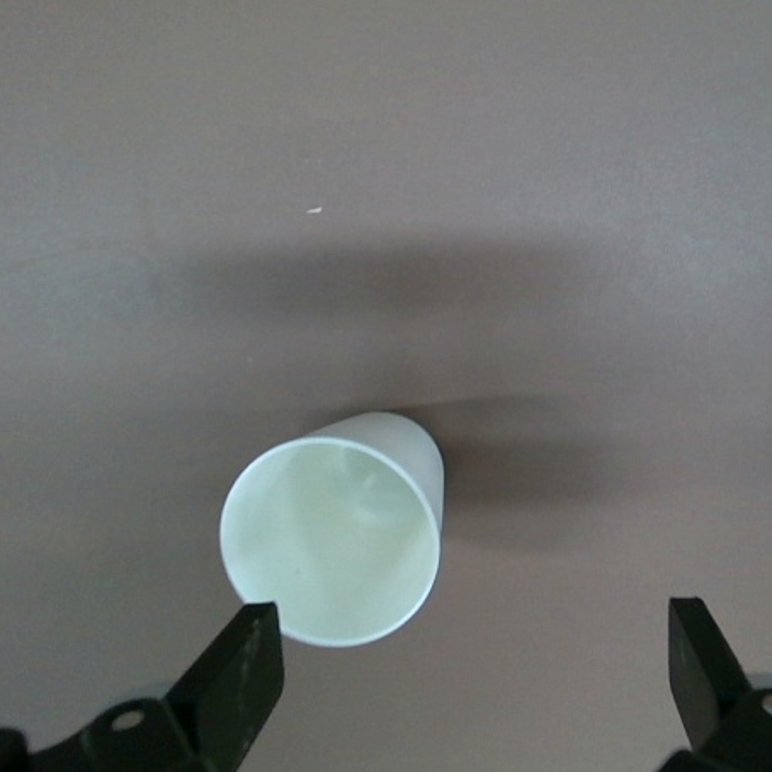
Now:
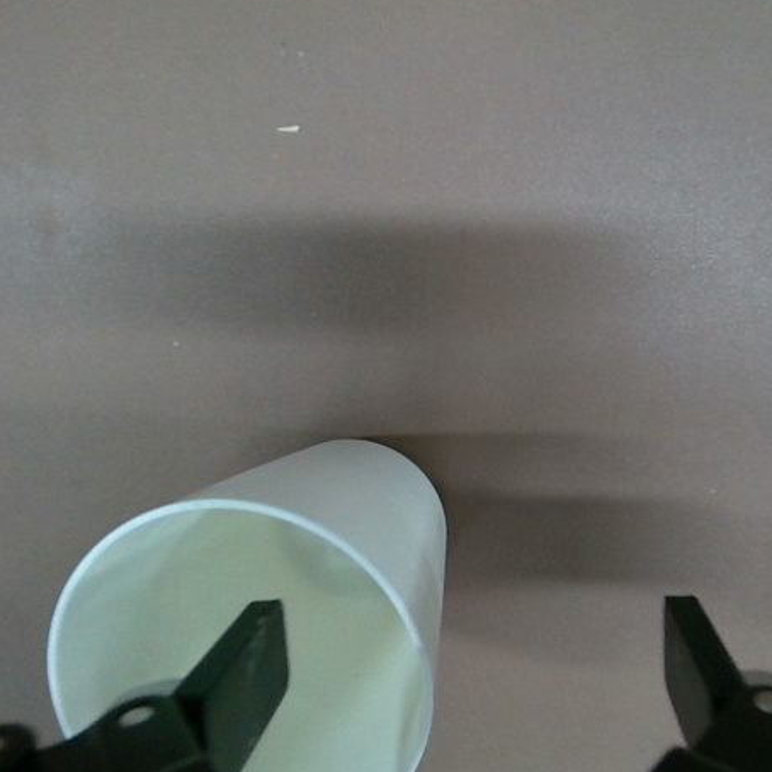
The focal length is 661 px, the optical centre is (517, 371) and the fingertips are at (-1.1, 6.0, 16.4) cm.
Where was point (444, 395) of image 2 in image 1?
[438, 377]
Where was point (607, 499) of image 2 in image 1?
[556, 439]
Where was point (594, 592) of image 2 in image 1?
[550, 504]
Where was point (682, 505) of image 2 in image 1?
[610, 439]
